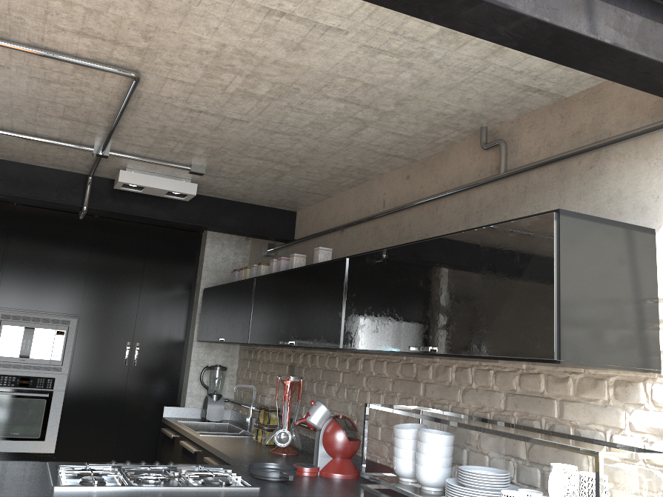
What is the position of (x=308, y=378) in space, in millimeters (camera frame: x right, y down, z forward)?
(-144, 802, 4163)

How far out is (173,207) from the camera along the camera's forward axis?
4.35 metres

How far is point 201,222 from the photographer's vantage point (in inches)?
174

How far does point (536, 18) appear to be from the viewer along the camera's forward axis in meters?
1.46

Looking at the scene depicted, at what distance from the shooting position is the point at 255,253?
5456 millimetres

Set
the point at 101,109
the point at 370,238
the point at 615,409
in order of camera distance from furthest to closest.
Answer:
the point at 370,238
the point at 101,109
the point at 615,409

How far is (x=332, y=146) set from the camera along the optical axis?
3.18 meters

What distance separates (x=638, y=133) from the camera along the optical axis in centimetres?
202

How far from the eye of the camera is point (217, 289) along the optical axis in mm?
4933

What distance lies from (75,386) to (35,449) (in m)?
0.50

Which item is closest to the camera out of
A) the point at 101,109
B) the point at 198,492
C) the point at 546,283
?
the point at 546,283

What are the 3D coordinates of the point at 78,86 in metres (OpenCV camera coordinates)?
(-1.05, -0.67, 2.66)

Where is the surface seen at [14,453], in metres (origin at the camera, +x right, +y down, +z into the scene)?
(-2.29, 1.48, 4.83)

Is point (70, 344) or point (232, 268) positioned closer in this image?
point (70, 344)

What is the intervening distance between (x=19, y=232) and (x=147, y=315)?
117cm

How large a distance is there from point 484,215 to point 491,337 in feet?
2.78

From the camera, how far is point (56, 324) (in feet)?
16.5

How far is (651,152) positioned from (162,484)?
7.02ft

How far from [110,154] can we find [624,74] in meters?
2.68

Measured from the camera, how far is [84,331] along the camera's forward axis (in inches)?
201

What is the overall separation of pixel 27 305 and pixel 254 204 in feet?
6.38

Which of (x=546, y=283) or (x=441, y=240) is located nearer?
(x=546, y=283)

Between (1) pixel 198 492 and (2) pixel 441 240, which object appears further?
(1) pixel 198 492
